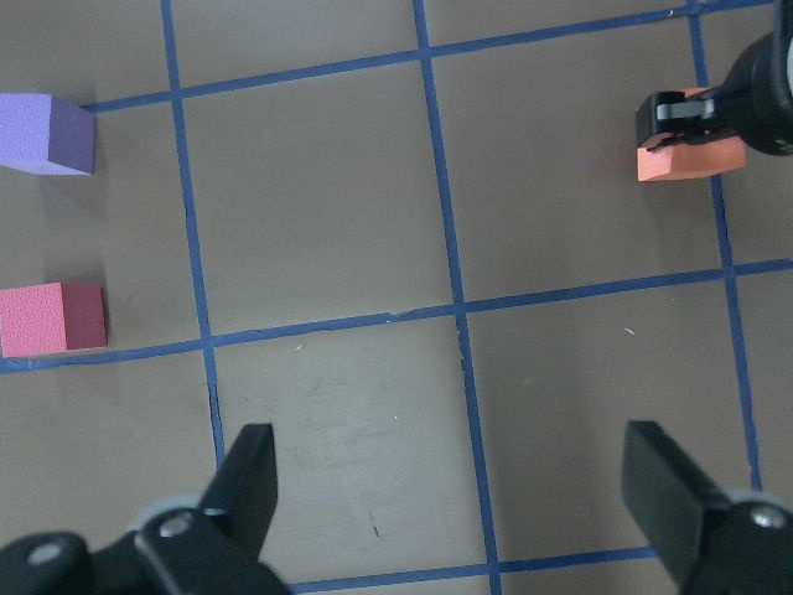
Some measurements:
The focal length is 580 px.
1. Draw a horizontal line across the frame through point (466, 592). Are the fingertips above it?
yes
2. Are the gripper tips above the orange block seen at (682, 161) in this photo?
no
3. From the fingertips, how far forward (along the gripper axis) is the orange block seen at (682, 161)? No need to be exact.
12 inches
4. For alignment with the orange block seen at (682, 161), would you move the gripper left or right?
right
